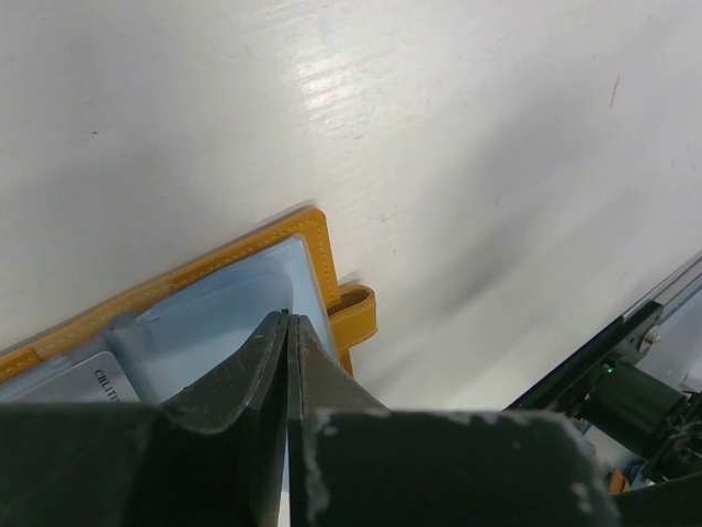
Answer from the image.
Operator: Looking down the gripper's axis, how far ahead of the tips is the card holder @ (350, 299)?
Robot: 3.4 centimetres
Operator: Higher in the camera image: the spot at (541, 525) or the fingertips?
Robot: The fingertips
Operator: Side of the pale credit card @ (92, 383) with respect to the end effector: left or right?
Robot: Left
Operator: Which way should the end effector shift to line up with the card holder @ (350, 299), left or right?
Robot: Right
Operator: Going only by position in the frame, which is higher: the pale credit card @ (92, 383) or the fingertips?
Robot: The fingertips
